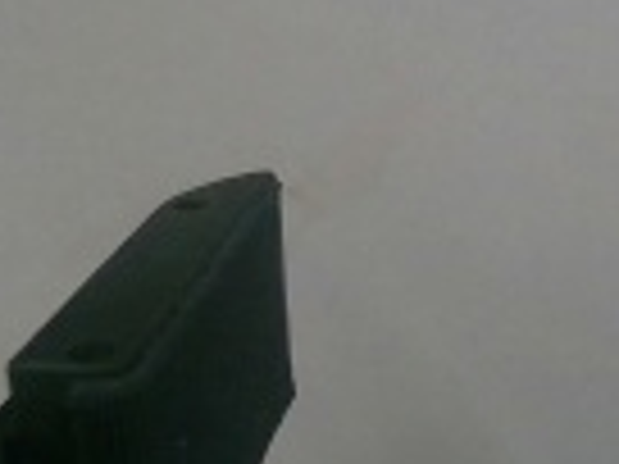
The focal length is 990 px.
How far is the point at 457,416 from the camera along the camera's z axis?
15.7 centimetres

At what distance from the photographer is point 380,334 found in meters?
0.168

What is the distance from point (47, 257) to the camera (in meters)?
0.188

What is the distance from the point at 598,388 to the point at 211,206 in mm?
87

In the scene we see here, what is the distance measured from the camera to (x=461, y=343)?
0.164 metres

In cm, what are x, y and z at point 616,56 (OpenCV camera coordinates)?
(6.5, -3.7, 20.0)

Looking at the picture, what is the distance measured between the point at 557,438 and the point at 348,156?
70mm

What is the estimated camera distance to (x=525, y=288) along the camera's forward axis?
0.169 m

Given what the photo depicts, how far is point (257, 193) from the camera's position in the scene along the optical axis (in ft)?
0.315

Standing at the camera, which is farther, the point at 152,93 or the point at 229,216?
the point at 152,93

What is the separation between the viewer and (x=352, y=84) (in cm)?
20.5

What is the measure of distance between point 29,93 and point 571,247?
11.5 cm

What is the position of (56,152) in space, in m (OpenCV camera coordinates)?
(-0.048, -0.016, 0.203)

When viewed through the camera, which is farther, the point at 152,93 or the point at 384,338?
the point at 152,93

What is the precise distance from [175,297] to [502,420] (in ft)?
0.292

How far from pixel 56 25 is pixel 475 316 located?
0.388 feet

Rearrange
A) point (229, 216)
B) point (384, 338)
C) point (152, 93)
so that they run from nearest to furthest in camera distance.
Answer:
point (229, 216), point (384, 338), point (152, 93)

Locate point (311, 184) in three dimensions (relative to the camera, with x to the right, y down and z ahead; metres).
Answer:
(0.001, -0.009, 0.190)

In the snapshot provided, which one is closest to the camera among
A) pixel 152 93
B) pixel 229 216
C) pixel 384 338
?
pixel 229 216

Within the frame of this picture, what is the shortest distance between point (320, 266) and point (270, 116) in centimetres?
3.9

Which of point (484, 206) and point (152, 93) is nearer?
point (484, 206)

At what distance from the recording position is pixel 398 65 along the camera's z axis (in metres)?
0.206

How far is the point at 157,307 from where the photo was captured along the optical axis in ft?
0.257
